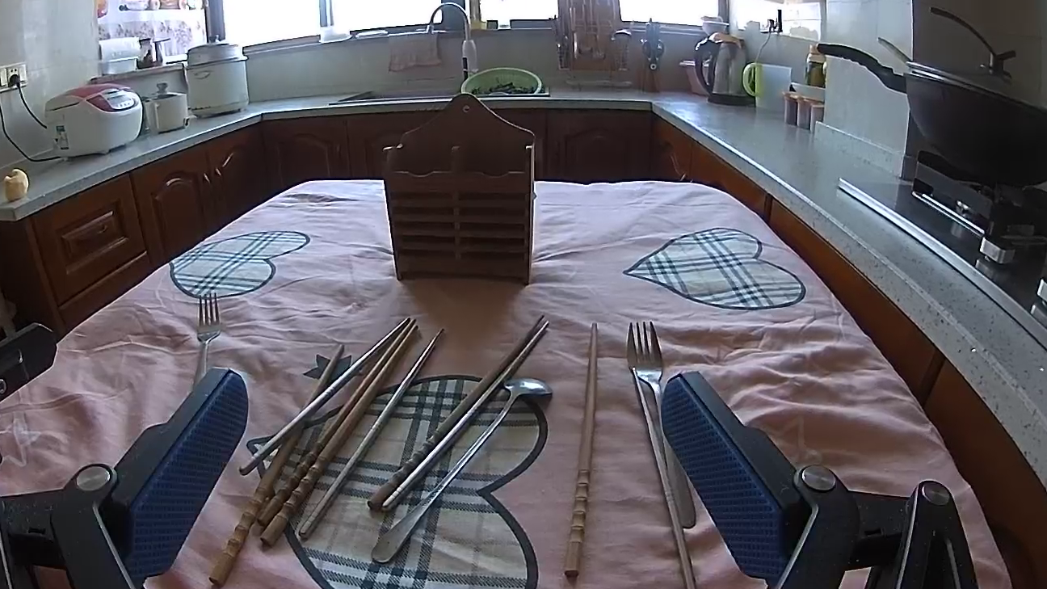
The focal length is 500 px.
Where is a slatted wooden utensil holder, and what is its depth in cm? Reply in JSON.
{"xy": [461, 174], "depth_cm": 48.3}
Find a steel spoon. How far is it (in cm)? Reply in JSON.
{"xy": [393, 540], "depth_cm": 23.0}
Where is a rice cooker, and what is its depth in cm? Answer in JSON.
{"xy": [214, 69], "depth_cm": 180.5}
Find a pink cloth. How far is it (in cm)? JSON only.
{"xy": [820, 401], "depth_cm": 27.2}
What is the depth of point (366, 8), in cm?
233.4
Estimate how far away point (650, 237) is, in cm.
59.0
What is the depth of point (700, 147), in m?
1.058
